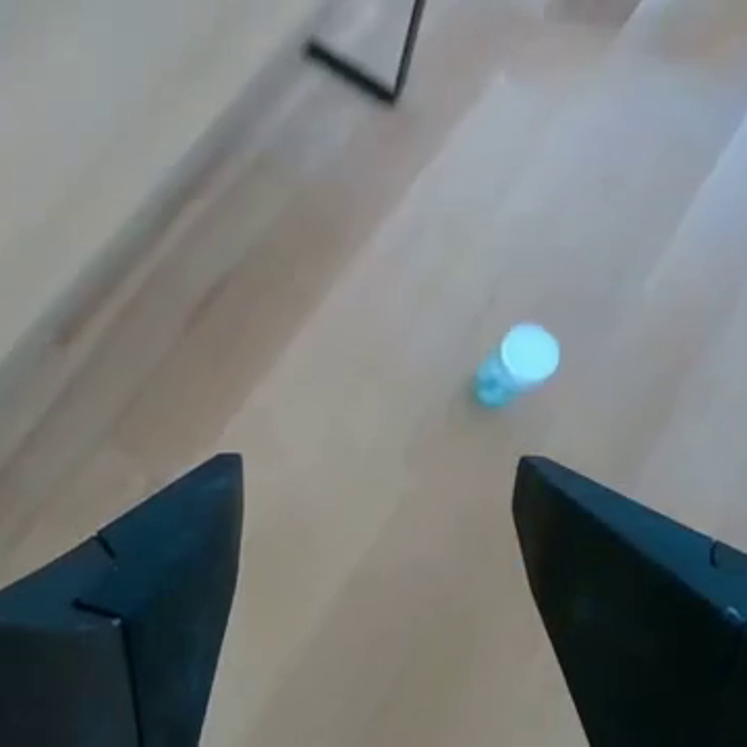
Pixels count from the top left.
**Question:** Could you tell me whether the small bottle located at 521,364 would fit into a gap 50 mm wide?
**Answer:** yes

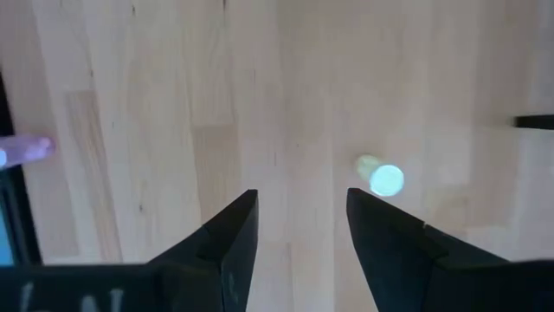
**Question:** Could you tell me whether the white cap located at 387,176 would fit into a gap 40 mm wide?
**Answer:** yes

